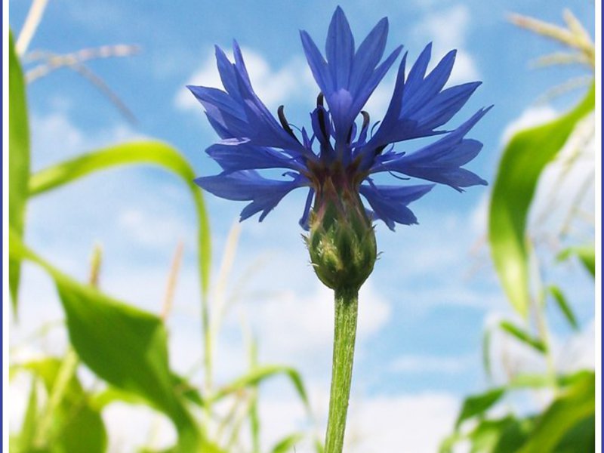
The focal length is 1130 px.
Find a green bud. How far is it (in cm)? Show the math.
Position in the image: (340, 238)
Endpoints: (331, 178), (347, 288)
Size in pixels = sqrt((347 - 331)**2 + (288 - 178)**2) = 111 px
Actual size ~ 1.5 cm
Distance from the camera = focal length * actual size / size in pixels = 1130 * 1.5 / 111 = 15.3 cm
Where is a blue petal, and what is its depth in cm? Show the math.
Position in the image: (347, 70)
Endpoints: (338, 149), (343, 11)
Size in pixels = sqrt((343 - 338)**2 + (149 - 11)**2) = 138 px
Actual size ~ 1.9 cm
Distance from the camera = focal length * actual size / size in pixels = 1130 * 1.9 / 138 = 15.6 cm
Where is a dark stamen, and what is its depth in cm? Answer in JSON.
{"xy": [285, 123], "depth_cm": 16.4}
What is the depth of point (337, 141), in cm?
16.5
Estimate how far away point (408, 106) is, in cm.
15.4
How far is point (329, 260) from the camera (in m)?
0.153
